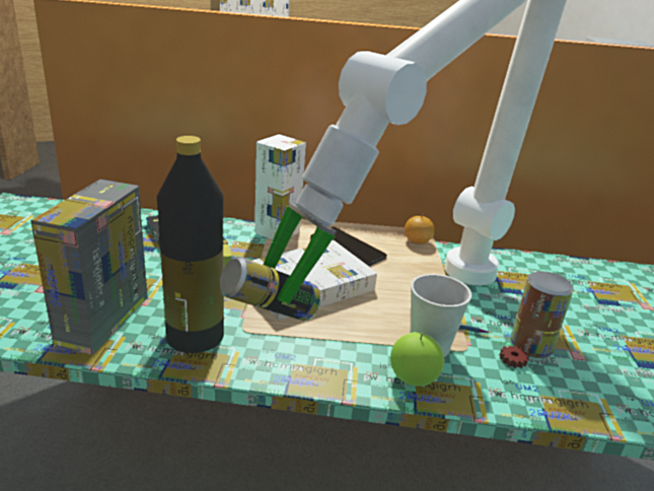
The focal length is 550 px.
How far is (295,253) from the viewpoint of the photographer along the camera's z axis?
102.8 cm

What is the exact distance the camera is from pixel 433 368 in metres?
0.757

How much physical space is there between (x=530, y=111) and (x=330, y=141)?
0.439 meters

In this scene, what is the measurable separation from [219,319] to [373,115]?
1.222 ft

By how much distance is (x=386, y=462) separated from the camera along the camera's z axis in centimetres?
162.4

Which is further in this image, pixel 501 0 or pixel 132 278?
pixel 132 278

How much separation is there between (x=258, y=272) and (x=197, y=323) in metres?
0.168

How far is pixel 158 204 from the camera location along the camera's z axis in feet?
2.365

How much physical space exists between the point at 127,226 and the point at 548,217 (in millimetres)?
1053

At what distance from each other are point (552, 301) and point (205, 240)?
504mm

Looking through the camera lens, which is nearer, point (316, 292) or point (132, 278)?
point (316, 292)

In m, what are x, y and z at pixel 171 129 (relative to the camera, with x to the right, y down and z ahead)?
(-0.398, -0.298, 1.404)

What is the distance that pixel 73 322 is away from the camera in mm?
770

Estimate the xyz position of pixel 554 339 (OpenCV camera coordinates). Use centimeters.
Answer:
(34.4, 14.2, 85.5)

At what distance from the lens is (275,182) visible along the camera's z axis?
107.7cm

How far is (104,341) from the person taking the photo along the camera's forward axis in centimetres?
81.5

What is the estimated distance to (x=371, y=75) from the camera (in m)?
0.656

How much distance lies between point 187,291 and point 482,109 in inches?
34.45

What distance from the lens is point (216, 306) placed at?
79.8cm

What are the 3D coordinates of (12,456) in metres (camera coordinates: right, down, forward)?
(-0.873, 0.584, 1.527)
